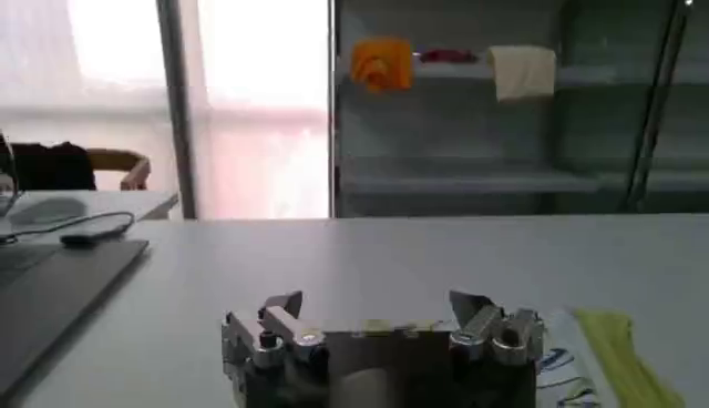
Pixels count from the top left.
### What is the distance between the camera and the spot at (453, 18)? Spell it out.
one hundred forty-three centimetres

### Quick one: depth of the spot at (397, 309)? Spell it out.
thirty-seven centimetres

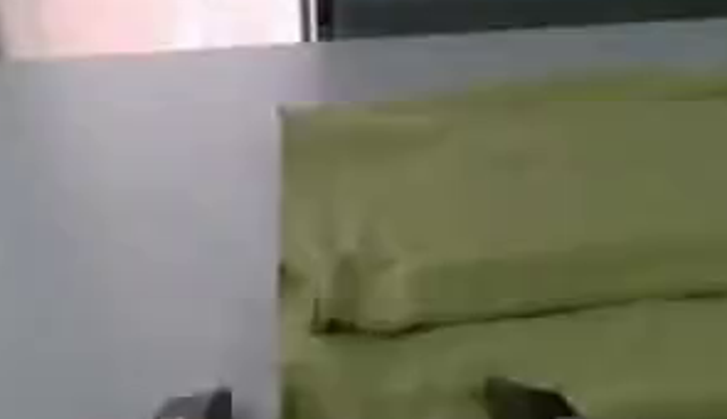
### What is the distance between the camera and the spot at (156, 195)? Spell it out.
thirty-six centimetres

### Quick one: depth of the spot at (469, 398)? Spell it out.
twenty-three centimetres

